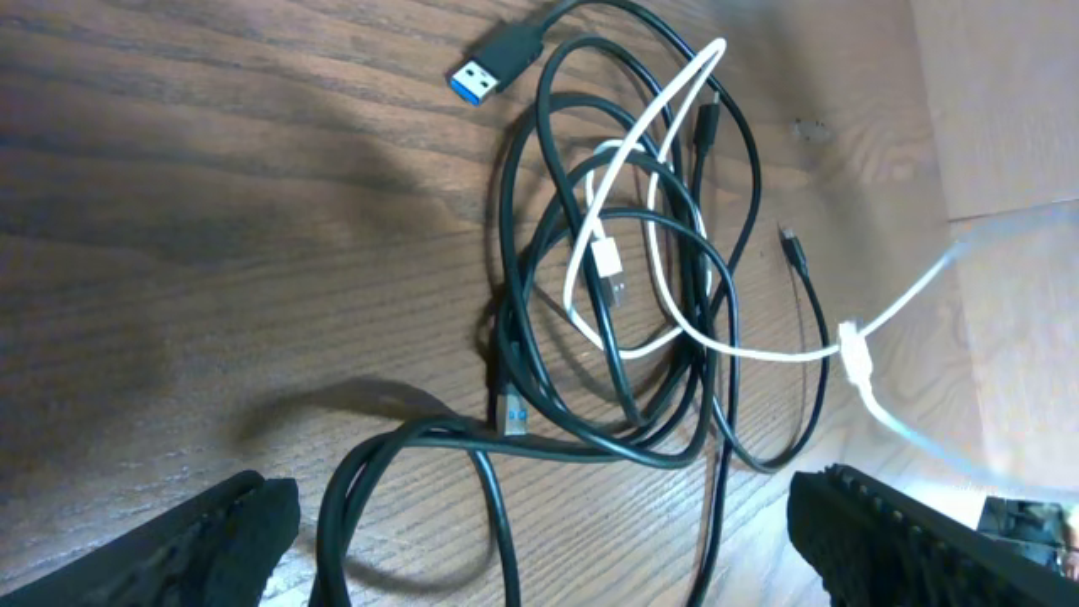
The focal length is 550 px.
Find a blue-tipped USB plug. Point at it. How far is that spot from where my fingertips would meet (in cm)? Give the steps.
Where the fingertips would meet: pixel (539, 498), depth: about 9.5 cm
Blue-tipped USB plug: pixel (503, 58), depth: about 19.1 cm
Forward = object depth - fingertip depth = 19.1 - 9.5 = 9.6 cm
Right of the fingertips: about -1.4 cm
Down from the fingertips: about -12.0 cm
Distance = sqrt(forward^2 + right^2 + down^2) = sqrt(9.6^2 + (-1.4)^2 + (-12.0)^2) = 15.4 cm
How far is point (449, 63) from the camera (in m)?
0.183
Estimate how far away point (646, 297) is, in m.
0.247
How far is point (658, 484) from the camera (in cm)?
23.7
